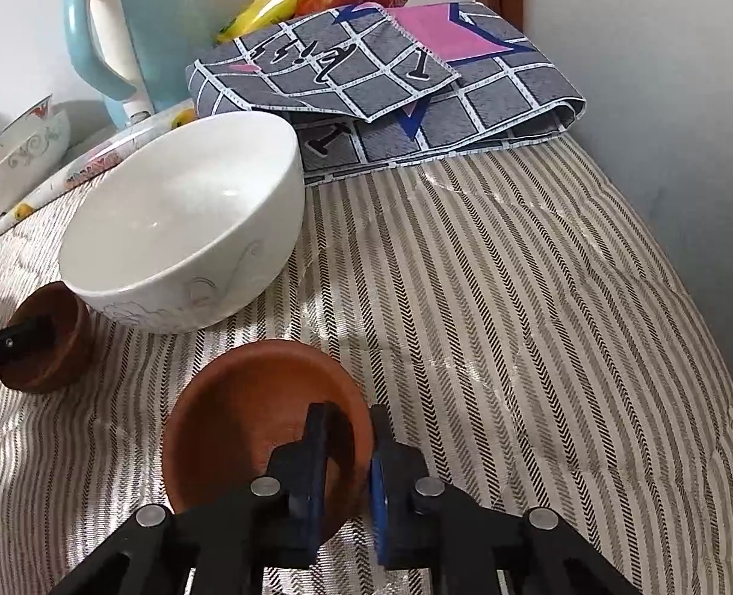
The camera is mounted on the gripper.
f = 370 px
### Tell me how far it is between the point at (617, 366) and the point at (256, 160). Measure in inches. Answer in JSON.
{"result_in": 7.5}

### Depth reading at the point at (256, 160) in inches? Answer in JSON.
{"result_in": 6.6}

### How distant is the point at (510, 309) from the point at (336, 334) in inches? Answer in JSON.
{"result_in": 3.0}

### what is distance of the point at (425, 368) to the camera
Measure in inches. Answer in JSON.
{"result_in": 5.5}

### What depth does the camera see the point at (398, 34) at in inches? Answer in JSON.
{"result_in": 9.0}

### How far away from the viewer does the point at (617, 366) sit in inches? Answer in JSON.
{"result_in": 5.1}

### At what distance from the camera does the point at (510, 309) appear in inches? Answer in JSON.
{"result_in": 5.9}

